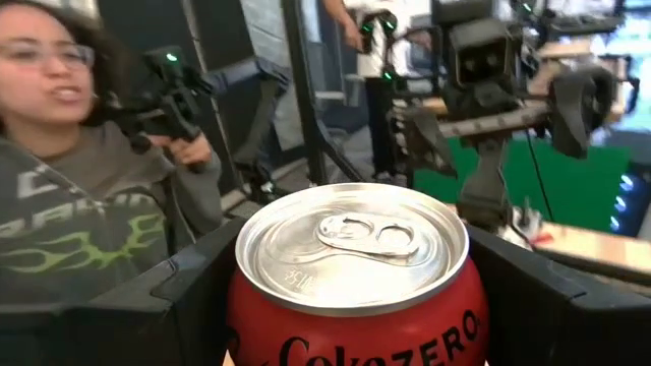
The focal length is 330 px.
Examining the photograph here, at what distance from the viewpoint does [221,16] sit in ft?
7.830

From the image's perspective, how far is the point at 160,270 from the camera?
6.9cm

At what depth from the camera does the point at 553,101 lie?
27.4 centimetres

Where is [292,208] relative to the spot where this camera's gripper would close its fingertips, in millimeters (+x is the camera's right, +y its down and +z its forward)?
(-19, -10, -14)

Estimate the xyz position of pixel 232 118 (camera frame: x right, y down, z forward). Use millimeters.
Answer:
(-720, -487, 2603)

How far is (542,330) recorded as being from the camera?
65 millimetres

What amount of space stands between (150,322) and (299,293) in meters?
0.028

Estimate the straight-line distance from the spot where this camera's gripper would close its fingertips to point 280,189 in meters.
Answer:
0.879

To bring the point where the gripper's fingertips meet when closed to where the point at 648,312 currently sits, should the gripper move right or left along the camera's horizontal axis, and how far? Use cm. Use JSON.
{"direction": "right", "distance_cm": 3.7}

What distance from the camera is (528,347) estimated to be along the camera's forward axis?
6.9 cm

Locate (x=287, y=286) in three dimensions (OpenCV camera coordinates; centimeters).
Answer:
(-0.8, 2.3, 7.1)

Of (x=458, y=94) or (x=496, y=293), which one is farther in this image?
(x=458, y=94)

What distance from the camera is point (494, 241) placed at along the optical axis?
8.6 cm

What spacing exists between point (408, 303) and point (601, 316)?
31mm

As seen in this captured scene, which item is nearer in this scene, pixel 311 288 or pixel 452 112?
pixel 311 288

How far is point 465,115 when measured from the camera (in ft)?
1.037

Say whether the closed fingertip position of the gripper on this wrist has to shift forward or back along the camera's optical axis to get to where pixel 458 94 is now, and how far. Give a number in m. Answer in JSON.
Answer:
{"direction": "forward", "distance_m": 0.213}

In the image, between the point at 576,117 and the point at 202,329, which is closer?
the point at 202,329

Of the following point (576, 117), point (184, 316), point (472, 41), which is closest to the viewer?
point (184, 316)

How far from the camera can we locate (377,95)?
2030 millimetres

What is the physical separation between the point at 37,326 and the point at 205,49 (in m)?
2.641

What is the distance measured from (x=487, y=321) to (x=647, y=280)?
2.221ft

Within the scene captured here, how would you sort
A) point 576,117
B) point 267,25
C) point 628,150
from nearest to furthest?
point 576,117
point 628,150
point 267,25

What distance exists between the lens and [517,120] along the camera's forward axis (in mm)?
300

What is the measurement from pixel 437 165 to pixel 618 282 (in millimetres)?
505

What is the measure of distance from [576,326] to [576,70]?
321mm

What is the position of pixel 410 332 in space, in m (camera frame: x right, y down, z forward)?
(0.017, 0.030, 0.064)
